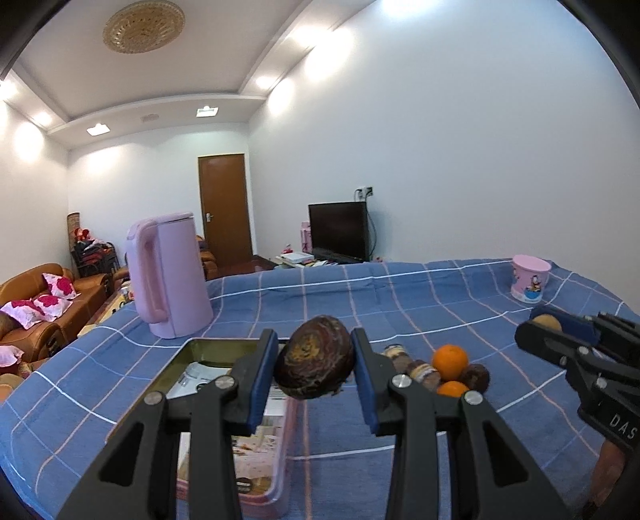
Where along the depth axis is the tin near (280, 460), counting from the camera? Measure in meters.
0.127 m

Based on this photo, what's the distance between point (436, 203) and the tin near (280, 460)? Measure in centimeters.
149.6 cm

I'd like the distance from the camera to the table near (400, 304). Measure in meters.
0.449 m

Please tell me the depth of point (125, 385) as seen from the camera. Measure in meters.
0.236 m

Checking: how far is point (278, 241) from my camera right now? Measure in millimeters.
3522 mm

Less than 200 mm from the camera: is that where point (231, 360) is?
no

